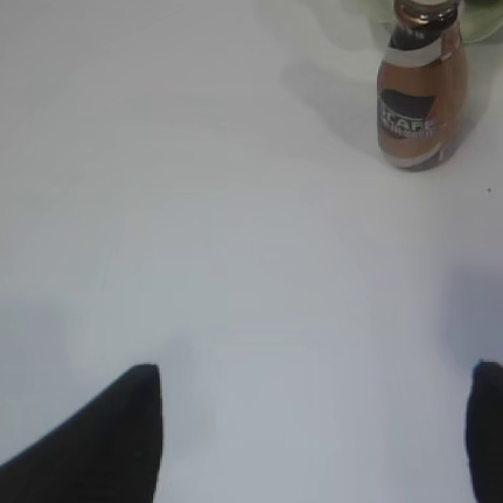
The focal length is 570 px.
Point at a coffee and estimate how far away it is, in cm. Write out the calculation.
Location: (421, 90)
Edges: (377, 79), (467, 81)
Size in pixels = √((467 − 377)² + (81 − 79)²) = 90 px
Physical size ≈ 5.6 cm
Depth = focal length × physical size ÷ size in pixels = 570 × 5.6 ÷ 90 = 35.5 cm
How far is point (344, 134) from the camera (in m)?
0.454
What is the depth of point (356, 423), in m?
0.369
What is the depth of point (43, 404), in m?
0.402
